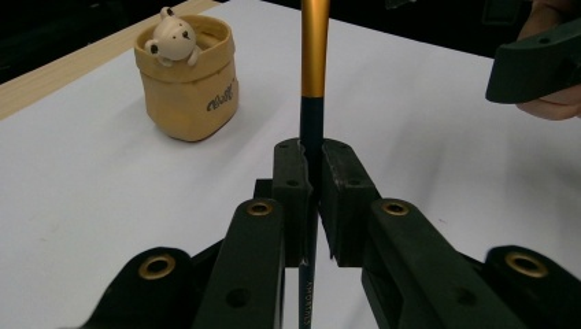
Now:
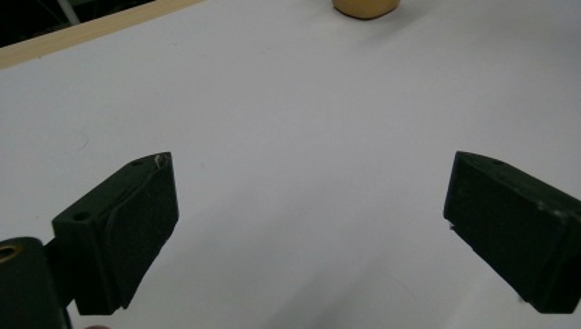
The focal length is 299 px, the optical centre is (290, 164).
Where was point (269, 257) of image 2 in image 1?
out of view
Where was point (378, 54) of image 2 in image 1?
[210, 205]
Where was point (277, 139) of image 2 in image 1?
out of view
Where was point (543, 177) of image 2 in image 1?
out of view
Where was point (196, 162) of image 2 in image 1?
out of view
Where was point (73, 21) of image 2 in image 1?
out of view
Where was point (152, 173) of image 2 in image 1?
on the gripper
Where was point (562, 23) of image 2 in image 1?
[406, 112]
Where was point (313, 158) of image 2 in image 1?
out of view
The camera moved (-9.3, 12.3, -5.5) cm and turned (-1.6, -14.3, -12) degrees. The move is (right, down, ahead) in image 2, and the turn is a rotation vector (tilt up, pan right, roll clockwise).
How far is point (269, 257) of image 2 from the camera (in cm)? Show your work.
Same point in image 1: out of view, so can't triangulate
Estimated depth ~ 15.9 cm
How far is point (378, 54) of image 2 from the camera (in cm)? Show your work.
Same point in image 1: (210, 205)
Lens distortion: small
Corrected for the turn = (210, 205) rotated by (1.6, 14.3, 12) degrees = (280, 186)
Disparity in y = 186 - 54 = 132 px
Pixels from centre = 186 - 164 = 22 px
Depth = (focal length * move down - pixels from centre * move ahead) / disparity = (299 * 12.3 - 22 * (-5.5)) / 132 = (3677.7 - (-121)) / 132 = 3798.7 / 132 = 28.8 cm
